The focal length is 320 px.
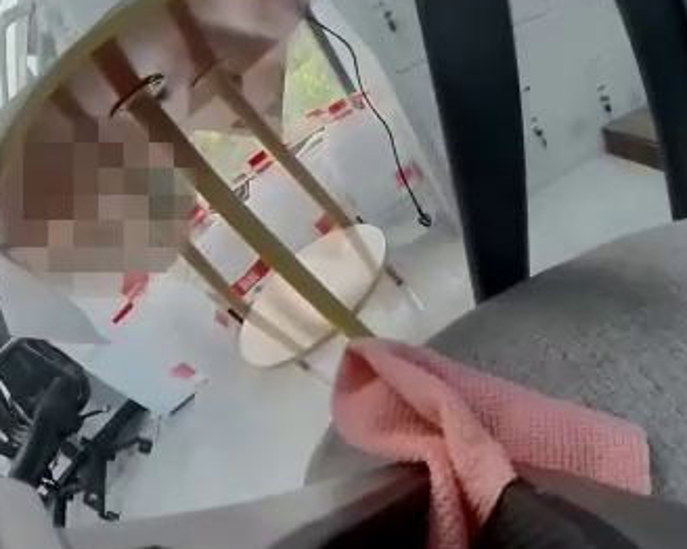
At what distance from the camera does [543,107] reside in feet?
2.45

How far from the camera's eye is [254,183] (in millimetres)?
1163

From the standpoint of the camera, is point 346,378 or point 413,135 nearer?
point 346,378

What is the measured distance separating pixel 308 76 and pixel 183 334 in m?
1.11

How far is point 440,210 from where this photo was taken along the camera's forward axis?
102.5cm

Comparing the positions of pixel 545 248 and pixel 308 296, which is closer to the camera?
pixel 308 296

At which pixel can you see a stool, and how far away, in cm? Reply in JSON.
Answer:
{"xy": [267, 239], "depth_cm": 46.1}

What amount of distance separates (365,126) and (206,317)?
0.80m

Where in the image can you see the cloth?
(474,447)

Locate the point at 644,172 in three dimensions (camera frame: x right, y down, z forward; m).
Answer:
(0.856, -0.344, 0.638)

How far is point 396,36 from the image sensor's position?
2.204 feet

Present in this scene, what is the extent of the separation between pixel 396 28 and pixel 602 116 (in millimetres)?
718

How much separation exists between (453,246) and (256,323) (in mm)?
602

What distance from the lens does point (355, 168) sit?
3.494 ft

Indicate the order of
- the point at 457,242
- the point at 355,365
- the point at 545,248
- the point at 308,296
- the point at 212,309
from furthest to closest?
the point at 212,309 → the point at 457,242 → the point at 545,248 → the point at 308,296 → the point at 355,365

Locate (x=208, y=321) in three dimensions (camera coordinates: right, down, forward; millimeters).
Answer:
(-455, 148, 1090)

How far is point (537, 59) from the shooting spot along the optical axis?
26.88 inches

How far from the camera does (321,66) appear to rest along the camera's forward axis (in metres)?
1.29

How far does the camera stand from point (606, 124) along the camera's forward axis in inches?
30.01
